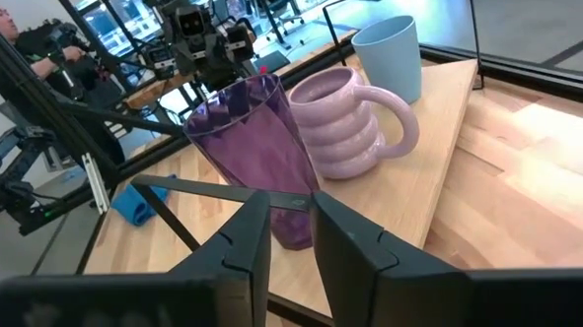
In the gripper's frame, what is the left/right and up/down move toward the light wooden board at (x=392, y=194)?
11.2 cm right and 9.8 cm down.
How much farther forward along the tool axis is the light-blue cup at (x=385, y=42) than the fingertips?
29.8 cm.
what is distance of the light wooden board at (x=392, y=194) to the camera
31.7 cm.
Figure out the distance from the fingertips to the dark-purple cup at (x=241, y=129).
11.9 cm.
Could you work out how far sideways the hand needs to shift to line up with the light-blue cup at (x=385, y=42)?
12.7 cm right.
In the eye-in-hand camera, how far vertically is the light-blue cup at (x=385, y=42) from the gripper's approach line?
4.0 cm up.
